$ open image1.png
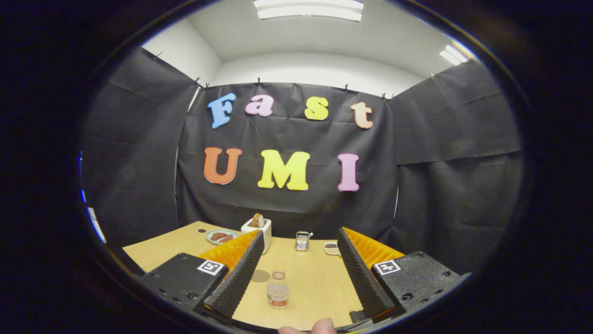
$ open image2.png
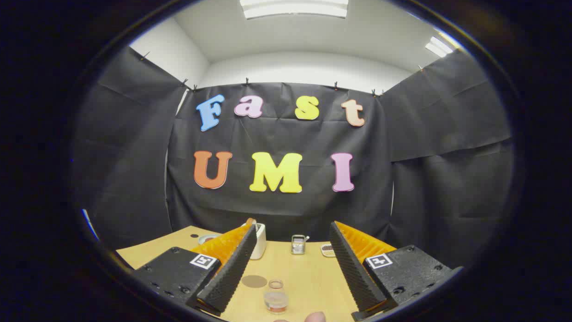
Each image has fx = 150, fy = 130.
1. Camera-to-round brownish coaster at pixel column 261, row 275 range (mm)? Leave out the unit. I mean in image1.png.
455
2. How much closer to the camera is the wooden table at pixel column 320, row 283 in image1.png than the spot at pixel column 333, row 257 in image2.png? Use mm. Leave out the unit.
123
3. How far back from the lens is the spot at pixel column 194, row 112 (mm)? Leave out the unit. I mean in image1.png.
1078
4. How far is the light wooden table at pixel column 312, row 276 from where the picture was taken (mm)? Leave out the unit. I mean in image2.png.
414
